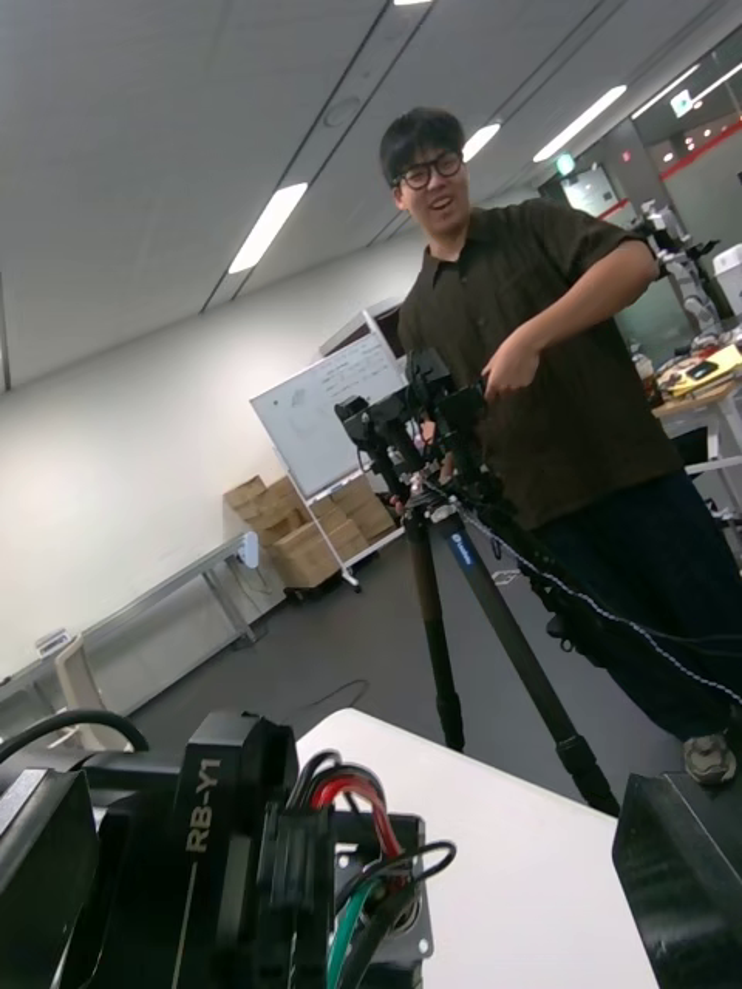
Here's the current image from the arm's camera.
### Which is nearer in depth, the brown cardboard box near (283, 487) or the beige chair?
The beige chair.

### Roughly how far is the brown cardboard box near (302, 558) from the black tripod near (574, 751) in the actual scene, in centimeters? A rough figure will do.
413 cm.

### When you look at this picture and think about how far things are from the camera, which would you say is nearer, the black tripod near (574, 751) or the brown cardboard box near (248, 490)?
The black tripod.

